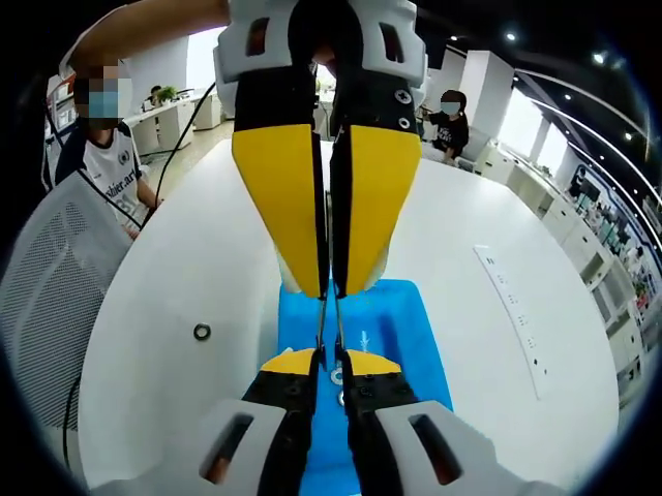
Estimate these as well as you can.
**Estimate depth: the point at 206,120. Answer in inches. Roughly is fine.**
about 113 in

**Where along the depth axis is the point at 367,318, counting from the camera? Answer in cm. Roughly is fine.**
about 21 cm

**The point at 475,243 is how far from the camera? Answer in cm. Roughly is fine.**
about 35 cm

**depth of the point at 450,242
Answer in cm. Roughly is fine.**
about 34 cm

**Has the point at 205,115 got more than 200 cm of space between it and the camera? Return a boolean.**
true

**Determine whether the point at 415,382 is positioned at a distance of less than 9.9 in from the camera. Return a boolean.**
true

